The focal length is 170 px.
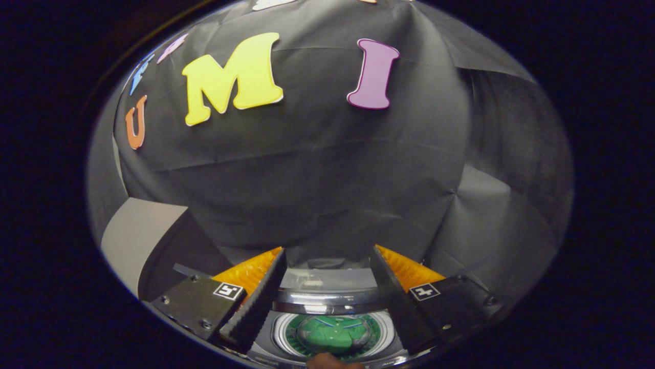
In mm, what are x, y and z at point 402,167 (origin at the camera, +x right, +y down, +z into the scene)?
(250, -81, 542)

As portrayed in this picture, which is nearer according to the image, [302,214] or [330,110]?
[330,110]

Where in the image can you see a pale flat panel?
(137, 230)

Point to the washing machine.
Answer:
(327, 300)

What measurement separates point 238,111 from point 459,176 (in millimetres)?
776

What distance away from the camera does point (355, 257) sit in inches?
31.55

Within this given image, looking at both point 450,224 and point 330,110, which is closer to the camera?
point 330,110

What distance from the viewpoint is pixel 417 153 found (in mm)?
495

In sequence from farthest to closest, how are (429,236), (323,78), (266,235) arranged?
(266,235)
(429,236)
(323,78)

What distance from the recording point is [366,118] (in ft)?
1.50

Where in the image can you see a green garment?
[332, 331]

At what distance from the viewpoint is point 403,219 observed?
2.077 ft

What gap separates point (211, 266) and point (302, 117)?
1033 mm

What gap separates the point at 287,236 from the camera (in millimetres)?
724

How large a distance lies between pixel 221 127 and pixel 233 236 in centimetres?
60.2

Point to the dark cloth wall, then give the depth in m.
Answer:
(318, 168), 0.551 m

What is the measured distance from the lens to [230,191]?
55.7 cm

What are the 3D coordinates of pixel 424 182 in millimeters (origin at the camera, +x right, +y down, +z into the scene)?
(334, -21, 531)

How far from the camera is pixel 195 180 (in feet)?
1.66

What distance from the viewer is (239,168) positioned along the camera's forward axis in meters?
0.51

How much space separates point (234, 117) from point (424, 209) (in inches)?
30.17
